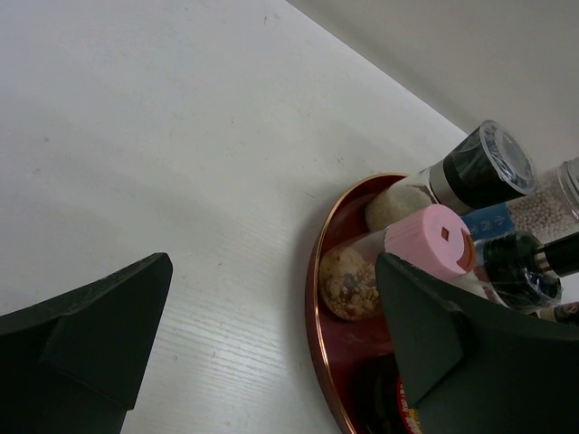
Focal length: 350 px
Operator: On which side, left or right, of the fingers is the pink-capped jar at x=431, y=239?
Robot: Right.
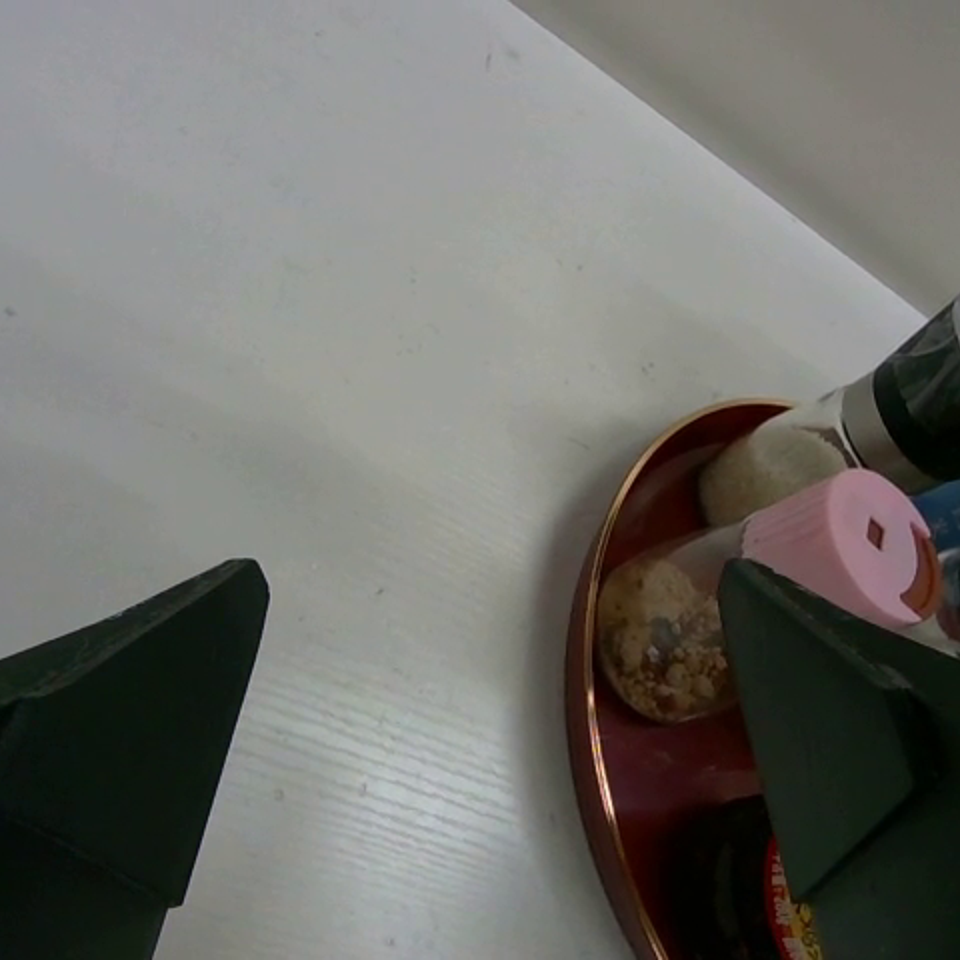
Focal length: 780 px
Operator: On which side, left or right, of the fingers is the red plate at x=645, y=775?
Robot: Right.
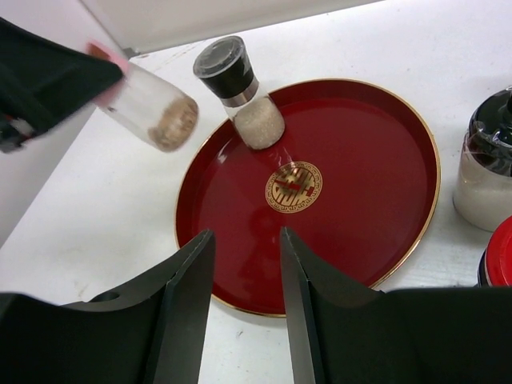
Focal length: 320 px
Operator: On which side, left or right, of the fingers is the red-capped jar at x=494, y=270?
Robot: Right.
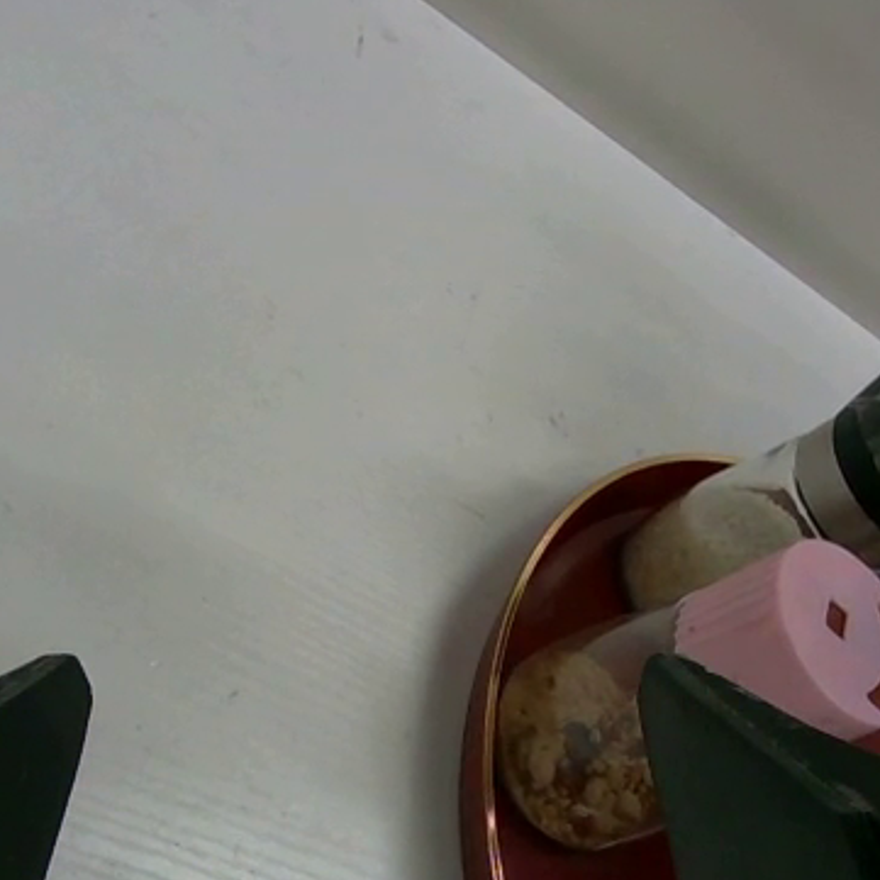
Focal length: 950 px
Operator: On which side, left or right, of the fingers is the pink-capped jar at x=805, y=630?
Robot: Right.
